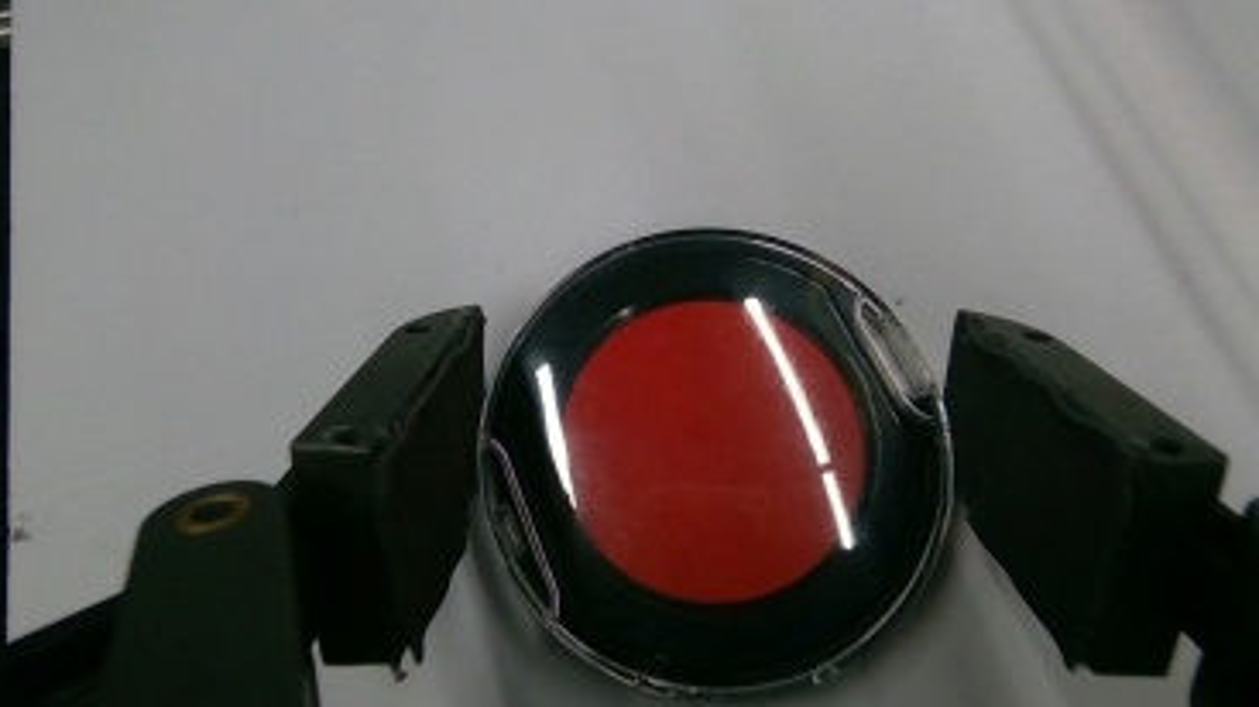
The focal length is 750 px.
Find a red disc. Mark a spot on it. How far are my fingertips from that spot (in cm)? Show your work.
Where the fingertips would meet: pixel (699, 345), depth: about 11.2 cm
Red disc: pixel (708, 465), depth: about 9.6 cm
Ahead = object depth - fingertip depth = 9.6 - 11.2 = -1.6 cm
Right of the fingertips: about 0.0 cm
Down from the fingertips: about 1.5 cm
Distance = sqrt(ahead^2 + right^2 + down^2) = sqrt((-1.6)^2 + 0.0^2 + 1.5^2) = 2.2 cm
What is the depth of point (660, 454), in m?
0.097
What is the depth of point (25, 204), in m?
0.123
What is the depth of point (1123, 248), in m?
0.116
